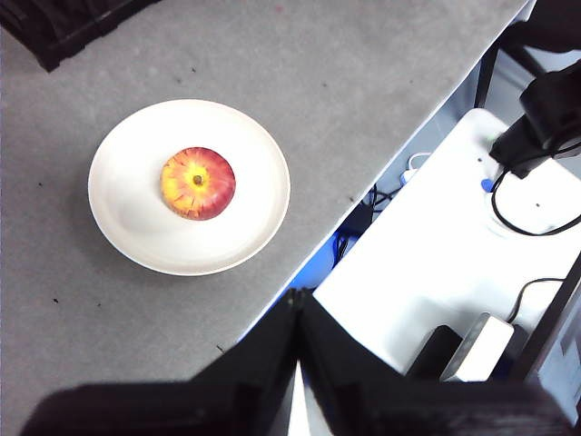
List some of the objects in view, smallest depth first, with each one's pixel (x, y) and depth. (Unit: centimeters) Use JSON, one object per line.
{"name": "white power adapter", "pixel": [478, 353], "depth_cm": 32.0}
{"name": "red apple", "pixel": [198, 183], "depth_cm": 38.8}
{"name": "white plate", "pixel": [128, 207], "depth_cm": 41.7}
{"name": "black plastic crate", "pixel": [54, 31], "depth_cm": 44.7}

